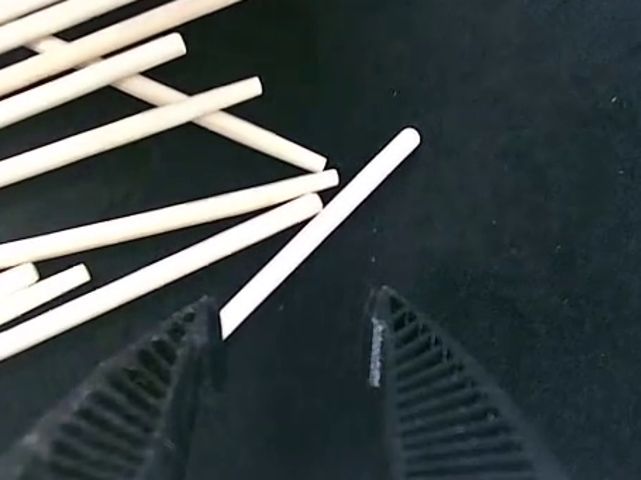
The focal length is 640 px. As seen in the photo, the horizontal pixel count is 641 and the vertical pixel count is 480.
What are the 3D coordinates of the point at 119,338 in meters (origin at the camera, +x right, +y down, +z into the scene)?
(-0.050, 0.025, 0.156)

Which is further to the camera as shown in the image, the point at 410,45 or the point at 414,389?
the point at 410,45

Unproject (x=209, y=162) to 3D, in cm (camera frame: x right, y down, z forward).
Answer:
(-2.9, -2.0, 16.6)

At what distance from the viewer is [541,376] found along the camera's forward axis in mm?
175

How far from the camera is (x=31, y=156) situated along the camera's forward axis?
155 mm

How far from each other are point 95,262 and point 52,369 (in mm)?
28

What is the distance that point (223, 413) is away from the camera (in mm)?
159

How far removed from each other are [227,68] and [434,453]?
0.12m

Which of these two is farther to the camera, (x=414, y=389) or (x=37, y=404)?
(x=37, y=404)

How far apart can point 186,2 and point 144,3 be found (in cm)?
1.2

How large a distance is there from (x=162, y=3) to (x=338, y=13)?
49 mm

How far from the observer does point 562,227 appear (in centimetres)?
18.2

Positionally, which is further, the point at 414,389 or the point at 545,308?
the point at 545,308

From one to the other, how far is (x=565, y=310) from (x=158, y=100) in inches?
4.80

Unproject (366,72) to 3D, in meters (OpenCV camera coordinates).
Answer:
(0.013, -0.046, 0.178)

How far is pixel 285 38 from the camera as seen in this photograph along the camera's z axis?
0.17m

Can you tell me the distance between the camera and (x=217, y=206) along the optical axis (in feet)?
0.54

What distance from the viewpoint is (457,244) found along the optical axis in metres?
0.18

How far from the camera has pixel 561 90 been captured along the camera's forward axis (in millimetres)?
187

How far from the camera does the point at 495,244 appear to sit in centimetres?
17.7

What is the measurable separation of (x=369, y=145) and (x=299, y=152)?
0.02m
